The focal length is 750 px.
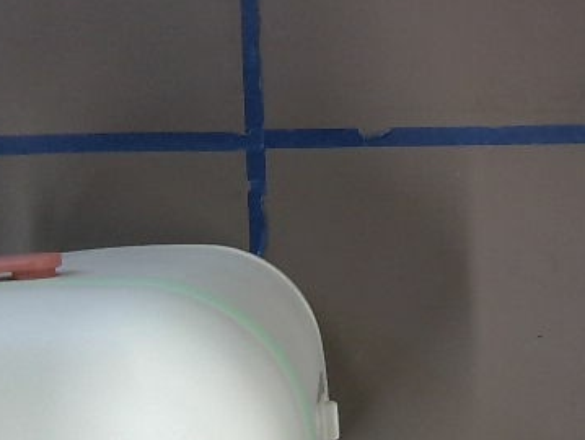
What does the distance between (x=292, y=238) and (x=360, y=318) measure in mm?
58

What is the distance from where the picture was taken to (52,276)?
0.280m

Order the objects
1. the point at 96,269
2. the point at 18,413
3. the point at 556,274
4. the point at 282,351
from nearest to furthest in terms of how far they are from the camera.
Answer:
the point at 18,413 → the point at 282,351 → the point at 96,269 → the point at 556,274

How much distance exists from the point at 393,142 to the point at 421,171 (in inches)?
0.84

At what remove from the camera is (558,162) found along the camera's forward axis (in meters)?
0.390

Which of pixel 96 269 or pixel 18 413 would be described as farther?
pixel 96 269

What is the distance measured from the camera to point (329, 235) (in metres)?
0.408

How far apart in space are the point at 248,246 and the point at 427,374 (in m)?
0.121

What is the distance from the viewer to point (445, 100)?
1.292 ft

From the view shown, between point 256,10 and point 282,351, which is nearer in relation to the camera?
point 282,351

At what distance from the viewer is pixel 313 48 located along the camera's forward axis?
399 millimetres

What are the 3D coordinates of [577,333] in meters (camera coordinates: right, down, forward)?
(0.156, 0.062, 0.398)

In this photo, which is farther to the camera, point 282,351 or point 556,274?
point 556,274

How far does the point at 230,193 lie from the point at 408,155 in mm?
97

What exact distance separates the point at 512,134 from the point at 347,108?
8.8 centimetres

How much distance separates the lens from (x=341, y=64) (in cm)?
39.8

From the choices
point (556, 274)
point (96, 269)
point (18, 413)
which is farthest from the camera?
point (556, 274)

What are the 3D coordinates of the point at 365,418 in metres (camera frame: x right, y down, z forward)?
(0.041, 0.111, 0.416)

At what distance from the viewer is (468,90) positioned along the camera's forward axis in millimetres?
392

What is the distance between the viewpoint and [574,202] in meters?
0.391

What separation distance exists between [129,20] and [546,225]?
0.799ft

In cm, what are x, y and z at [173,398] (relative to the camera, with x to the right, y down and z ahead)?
(-3.6, 5.5, 23.4)

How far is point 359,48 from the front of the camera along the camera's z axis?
0.396 metres
